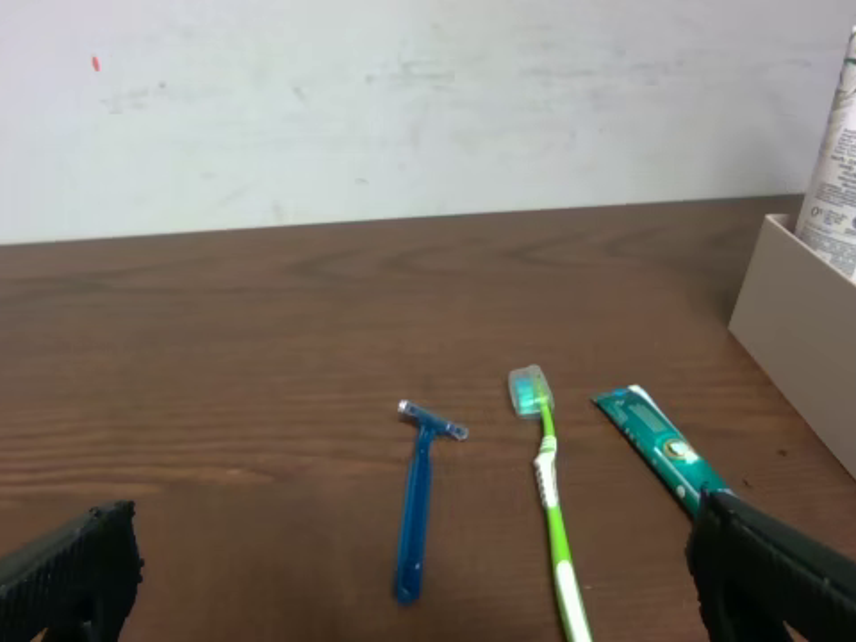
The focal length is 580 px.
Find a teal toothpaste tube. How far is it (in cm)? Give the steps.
Location: (685, 471)
Edges: (643, 459), (679, 429)
Apparent size = sqrt((679 - 643)^2 + (459 - 429)^2) = 47 px
Physical size: about 2.6 cm
Depth = focal length * physical size / apparent size = 580 * 2.6 / 47 = 32.1 cm
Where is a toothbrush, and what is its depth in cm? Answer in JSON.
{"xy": [530, 393], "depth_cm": 35.9}
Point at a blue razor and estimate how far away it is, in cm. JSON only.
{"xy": [436, 427], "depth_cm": 34.9}
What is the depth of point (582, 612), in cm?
24.6
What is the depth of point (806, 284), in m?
0.340
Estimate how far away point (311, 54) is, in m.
0.519
